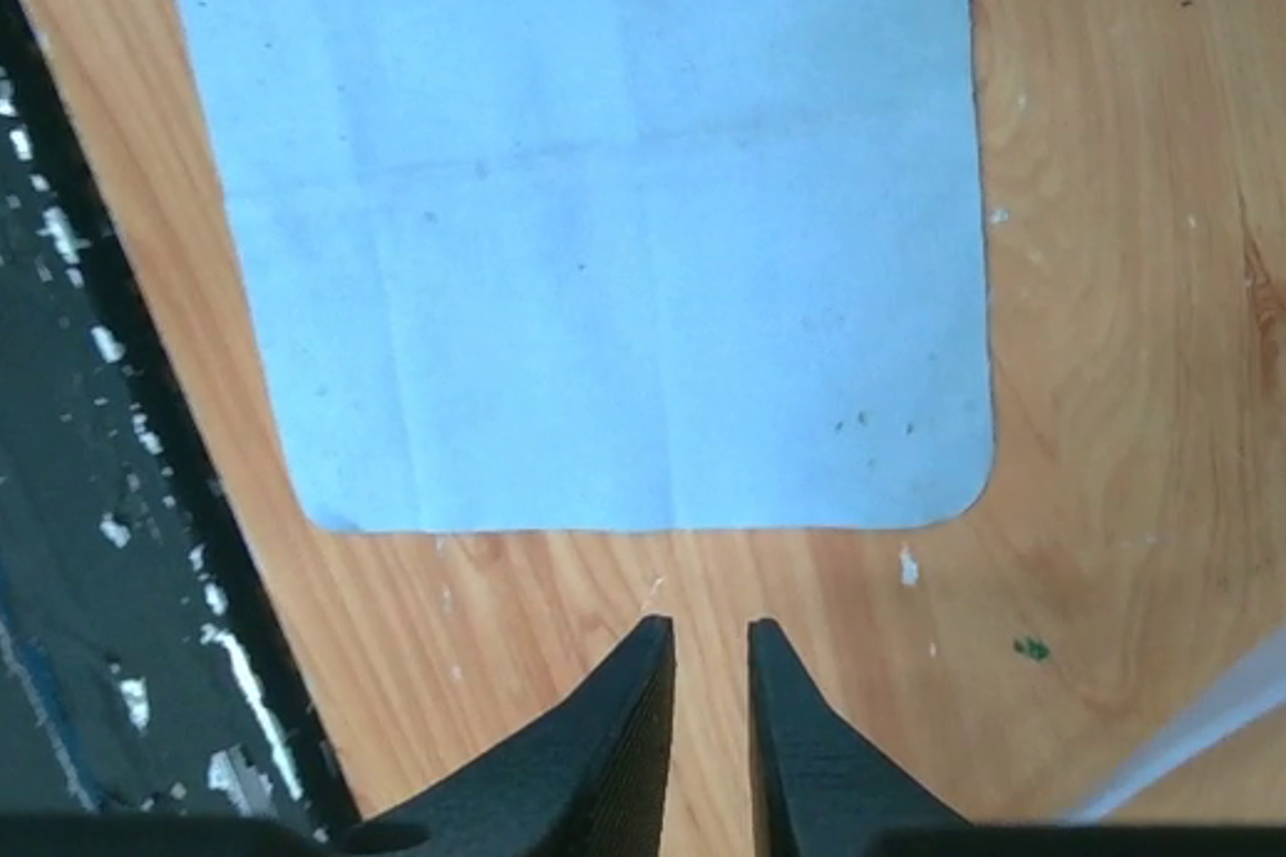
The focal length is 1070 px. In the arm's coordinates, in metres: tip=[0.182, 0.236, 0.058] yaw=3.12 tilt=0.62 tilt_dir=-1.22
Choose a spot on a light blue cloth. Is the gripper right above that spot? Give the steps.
Light blue cloth: pixel (594, 142)
Where the gripper would land: (782, 540)
Offset right in the picture ≈ -0.032 m
Offset up in the picture ≈ 0.067 m
Picture right, in the arm's axes = (cos(yaw), sin(yaw)) = (cos(3.12), sin(3.12)) = (-1.000, 0.022)
Picture up, in the arm's axes = (-sin(yaw), cos(yaw)) = (-0.022, -1.000)
Move = offset right * picture right + offset up * picture up = -0.032 * (-1.000, 0.022) + 0.067 * (-0.022, -1.000) = (0.031, -0.068) m
Goal = tip + move = (0.182, 0.236) + (0.031, -0.068) = (0.213, 0.168) m
Length of the move = sqrt(0.031^2 + (-0.068)^2) = 0.075 m
Lined up (within 0.02 m)? 0.075 >= 0.02, so no
